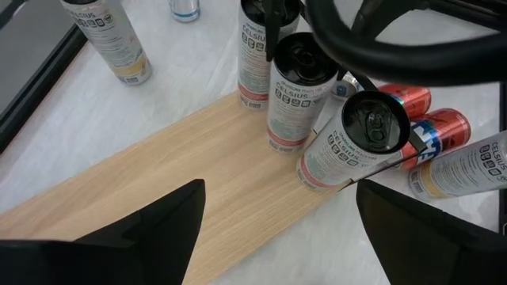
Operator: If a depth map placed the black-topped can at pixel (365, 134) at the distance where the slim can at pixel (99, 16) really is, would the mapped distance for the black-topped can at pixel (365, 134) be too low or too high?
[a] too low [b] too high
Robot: b
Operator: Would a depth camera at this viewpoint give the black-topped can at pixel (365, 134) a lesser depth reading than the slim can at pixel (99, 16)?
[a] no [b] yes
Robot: b
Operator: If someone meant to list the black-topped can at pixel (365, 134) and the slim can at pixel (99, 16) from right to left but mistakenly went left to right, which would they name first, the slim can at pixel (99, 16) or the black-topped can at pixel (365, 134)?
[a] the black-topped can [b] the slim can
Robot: b
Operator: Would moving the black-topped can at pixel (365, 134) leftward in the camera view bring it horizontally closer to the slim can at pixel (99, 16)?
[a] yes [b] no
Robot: a
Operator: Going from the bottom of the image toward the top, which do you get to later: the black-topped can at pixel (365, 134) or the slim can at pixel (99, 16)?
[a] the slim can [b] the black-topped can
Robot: a
